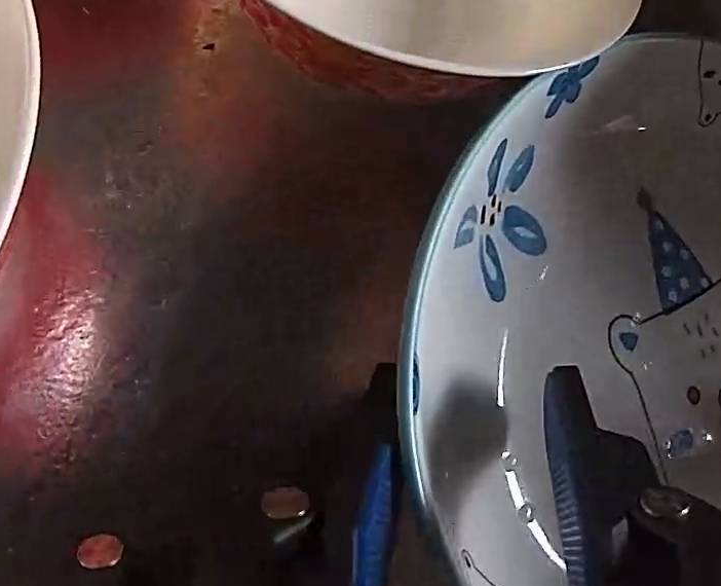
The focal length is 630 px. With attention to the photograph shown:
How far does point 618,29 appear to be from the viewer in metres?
0.118

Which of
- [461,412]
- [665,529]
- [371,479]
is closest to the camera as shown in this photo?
[665,529]

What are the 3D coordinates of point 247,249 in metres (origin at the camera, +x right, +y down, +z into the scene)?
(-0.026, -0.009, 0.141)

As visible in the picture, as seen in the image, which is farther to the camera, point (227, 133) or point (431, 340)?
point (227, 133)

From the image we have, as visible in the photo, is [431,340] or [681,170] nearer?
[431,340]

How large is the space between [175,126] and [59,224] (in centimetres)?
3.7

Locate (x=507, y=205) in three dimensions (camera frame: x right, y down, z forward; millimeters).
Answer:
(32, -19, 136)

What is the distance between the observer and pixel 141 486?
121 mm

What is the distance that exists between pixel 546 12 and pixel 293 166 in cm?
7.3

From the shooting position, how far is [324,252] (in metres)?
0.145

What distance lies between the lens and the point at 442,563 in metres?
0.090

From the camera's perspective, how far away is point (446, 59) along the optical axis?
0.151 meters

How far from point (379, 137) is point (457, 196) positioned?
55 millimetres

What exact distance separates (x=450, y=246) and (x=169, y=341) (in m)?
0.063

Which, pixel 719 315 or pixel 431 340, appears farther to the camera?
pixel 719 315

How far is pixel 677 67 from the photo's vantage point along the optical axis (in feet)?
0.456

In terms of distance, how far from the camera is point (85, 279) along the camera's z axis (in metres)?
0.130

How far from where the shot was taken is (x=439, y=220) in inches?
4.15

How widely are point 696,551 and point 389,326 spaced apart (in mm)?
88

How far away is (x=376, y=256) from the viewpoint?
0.148m

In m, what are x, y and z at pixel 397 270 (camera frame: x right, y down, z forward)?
(0.009, -0.005, 0.148)

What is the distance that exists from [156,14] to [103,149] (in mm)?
43

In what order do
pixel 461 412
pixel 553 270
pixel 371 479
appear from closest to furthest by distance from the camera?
pixel 371 479
pixel 461 412
pixel 553 270
